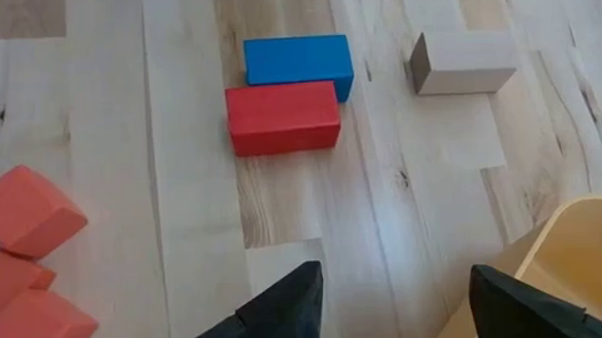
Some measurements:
What forward advance puts the fingertips level with the small plain wooden block?
Approximately 172 millimeters
To get my fingers lined up with the small plain wooden block, which way and how far do I move sideways?
Right by 52 millimeters
